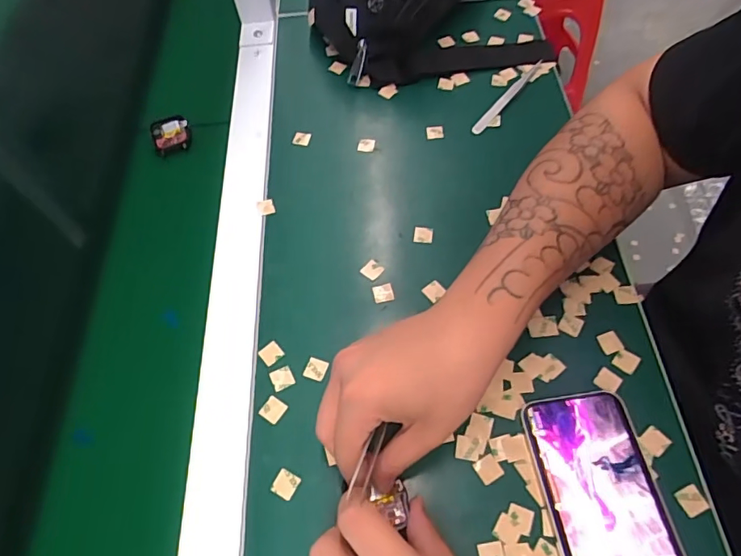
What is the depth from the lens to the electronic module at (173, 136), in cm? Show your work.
Edge pixels: (152, 140), (190, 130)
Actual span across the line of sight ≈ 4.0 cm
Span in the image = √((190 − 152)² + (140 − 130)²) = 39 px
Focal length ≈ 500 px
Depth = focal length × actual span / span in the image = 500 × 4.0 / 39 = 51.3 cm
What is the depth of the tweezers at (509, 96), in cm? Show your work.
Edge pixels: (541, 60), (473, 134)
Actual span across the line of sight ≈ 10.1 cm
Span in the image = √((541 − 473)² + (134 − 60)²) = 100 px
Depth = focal length × actual span / span in the image = 500 × 10.1 / 100 = 50.5 cm
